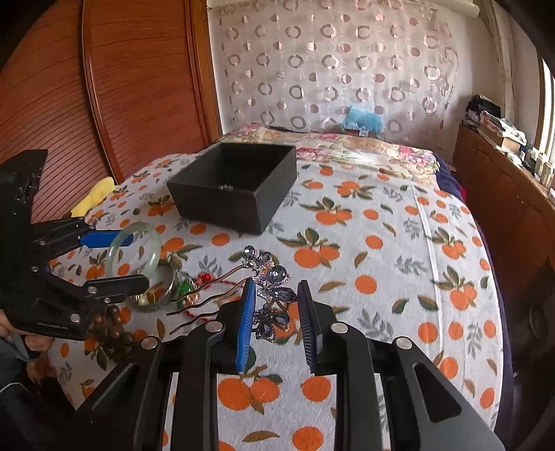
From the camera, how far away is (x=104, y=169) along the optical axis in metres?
0.696

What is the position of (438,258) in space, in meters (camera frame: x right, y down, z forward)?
(0.182, 0.027, 0.187)

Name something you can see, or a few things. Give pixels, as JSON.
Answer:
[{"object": "hair comb", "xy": [271, 288]}]

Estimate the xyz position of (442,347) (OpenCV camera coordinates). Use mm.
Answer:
(141, 96, 120)

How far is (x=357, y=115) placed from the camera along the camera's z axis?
1.644 meters

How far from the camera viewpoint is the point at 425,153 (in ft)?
3.371

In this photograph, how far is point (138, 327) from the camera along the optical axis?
0.519 feet

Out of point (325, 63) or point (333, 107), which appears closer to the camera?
point (325, 63)

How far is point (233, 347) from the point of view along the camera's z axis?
0.228 feet

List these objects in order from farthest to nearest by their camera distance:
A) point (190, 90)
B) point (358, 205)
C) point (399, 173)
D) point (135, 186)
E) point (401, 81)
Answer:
1. point (401, 81)
2. point (190, 90)
3. point (399, 173)
4. point (135, 186)
5. point (358, 205)

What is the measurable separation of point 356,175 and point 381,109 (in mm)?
1814

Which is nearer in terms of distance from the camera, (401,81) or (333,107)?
(401,81)

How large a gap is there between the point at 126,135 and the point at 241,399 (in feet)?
3.553

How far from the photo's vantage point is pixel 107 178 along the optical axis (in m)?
0.566

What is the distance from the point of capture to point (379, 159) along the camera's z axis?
1023 millimetres

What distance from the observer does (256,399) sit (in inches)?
4.60

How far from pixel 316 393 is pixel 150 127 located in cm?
119.5

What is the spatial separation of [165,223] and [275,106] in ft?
6.705
